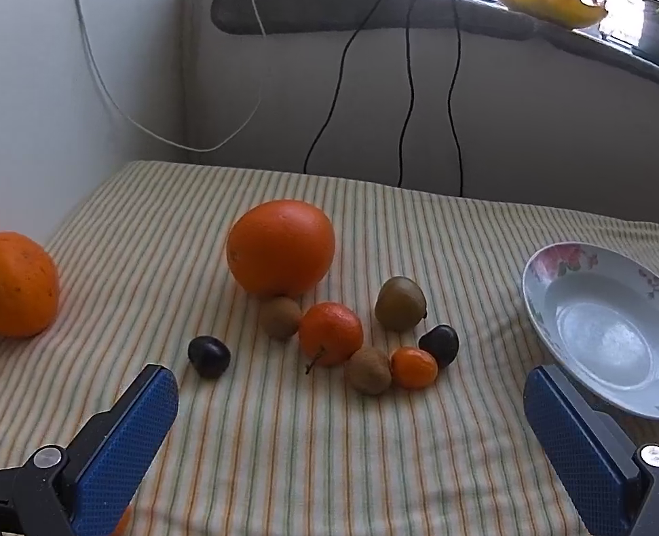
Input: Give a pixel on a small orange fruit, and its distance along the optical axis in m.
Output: (414, 367), 0.227 meters
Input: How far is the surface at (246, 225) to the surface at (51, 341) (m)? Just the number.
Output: 0.156
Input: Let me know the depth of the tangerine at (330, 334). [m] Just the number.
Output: 0.232
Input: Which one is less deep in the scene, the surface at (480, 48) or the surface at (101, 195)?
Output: surface at (101, 195)
